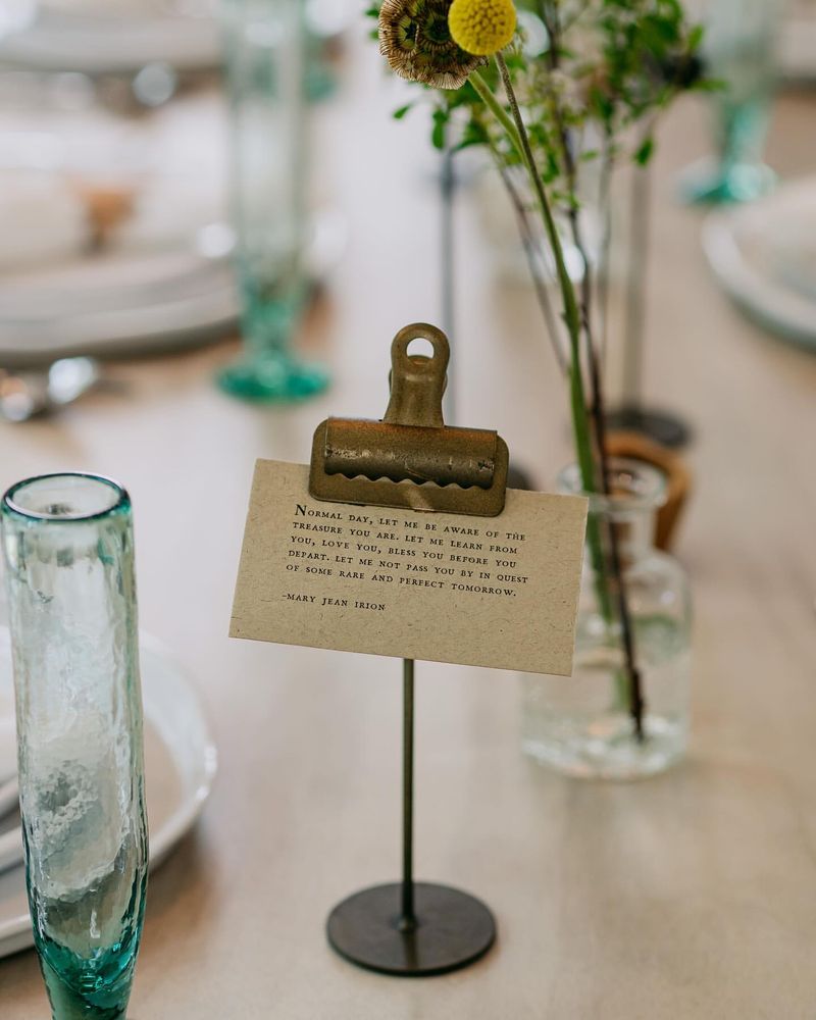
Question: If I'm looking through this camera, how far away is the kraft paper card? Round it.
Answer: approximately 62 cm

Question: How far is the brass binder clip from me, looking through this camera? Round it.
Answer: approximately 62 cm

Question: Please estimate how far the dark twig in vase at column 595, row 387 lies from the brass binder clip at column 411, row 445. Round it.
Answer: approximately 13 cm

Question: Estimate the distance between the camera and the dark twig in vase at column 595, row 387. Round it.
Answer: approximately 74 cm

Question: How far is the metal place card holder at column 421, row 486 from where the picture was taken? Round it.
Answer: approximately 62 cm

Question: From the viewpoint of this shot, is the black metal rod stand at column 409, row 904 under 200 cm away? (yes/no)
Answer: yes

